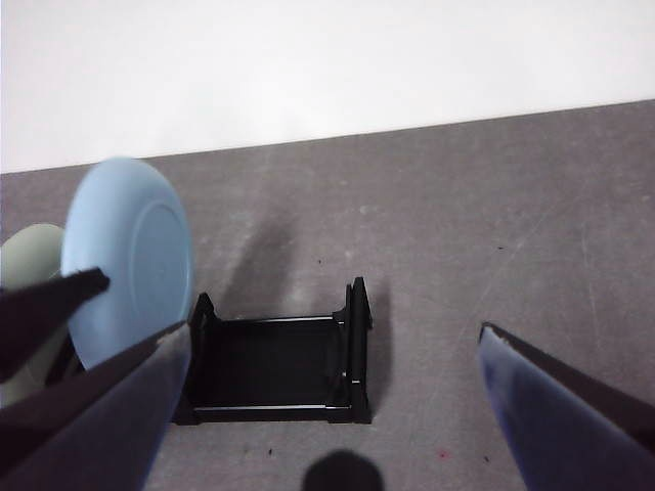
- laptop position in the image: Not in the image
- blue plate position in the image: column 128, row 256
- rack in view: Yes
